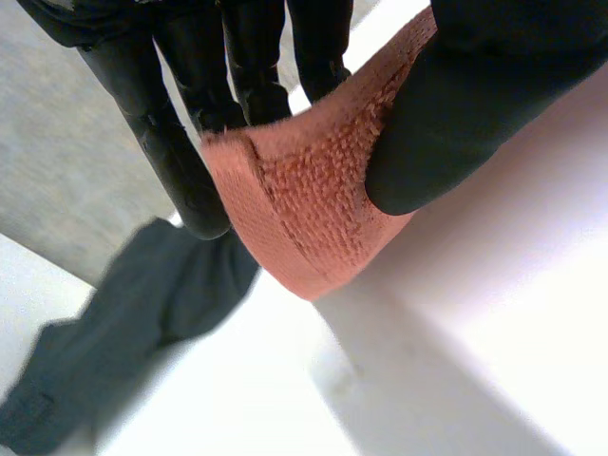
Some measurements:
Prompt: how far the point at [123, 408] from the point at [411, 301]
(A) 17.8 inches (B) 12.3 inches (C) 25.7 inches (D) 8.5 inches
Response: (B)

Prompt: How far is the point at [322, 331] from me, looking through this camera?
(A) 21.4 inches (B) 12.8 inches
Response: (B)

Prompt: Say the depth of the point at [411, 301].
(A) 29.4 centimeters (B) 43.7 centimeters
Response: (A)

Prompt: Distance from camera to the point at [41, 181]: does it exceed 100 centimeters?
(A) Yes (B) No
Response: (B)

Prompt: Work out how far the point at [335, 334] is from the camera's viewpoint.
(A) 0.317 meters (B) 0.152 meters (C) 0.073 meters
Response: (A)

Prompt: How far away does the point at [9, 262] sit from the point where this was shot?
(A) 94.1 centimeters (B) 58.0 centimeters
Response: (B)

